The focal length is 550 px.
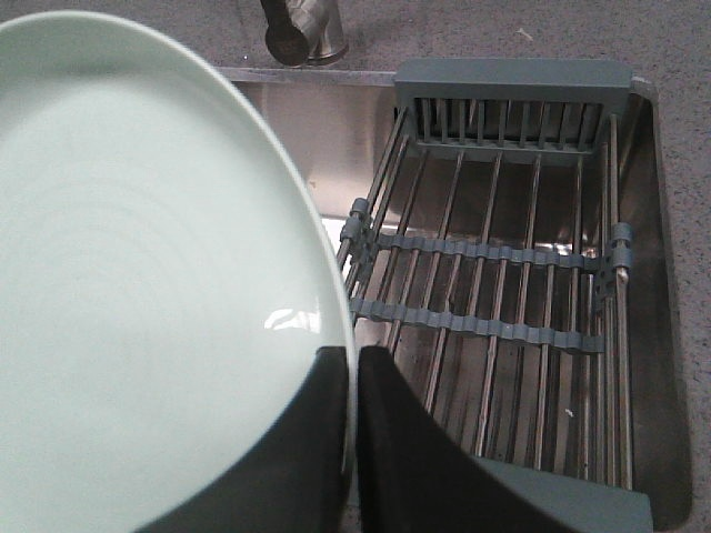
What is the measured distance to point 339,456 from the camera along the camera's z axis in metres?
0.08

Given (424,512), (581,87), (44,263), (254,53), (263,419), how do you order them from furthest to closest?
1. (254,53)
2. (581,87)
3. (44,263)
4. (263,419)
5. (424,512)

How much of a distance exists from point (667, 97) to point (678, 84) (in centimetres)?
1.4

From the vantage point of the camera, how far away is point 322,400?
0.299ft

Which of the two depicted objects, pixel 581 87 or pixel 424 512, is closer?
pixel 424 512

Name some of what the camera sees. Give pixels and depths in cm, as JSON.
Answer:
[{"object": "plate", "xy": [146, 279], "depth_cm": 16.6}, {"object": "rack", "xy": [478, 250], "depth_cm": 45.0}]

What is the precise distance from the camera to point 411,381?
40.0cm

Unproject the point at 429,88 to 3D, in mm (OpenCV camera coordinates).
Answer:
(63, -138, 478)

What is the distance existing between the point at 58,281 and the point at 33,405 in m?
0.04

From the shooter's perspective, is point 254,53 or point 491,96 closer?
point 491,96

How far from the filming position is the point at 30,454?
16.6 centimetres

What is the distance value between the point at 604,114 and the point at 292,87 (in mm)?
279

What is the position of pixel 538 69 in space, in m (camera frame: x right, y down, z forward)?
(0.148, -0.146, 0.453)

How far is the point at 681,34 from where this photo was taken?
43.7 centimetres

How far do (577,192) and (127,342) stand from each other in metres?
0.40

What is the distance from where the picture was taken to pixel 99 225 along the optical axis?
0.17 m

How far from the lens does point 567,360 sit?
1.270ft

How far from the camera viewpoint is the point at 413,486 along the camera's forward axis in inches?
2.65
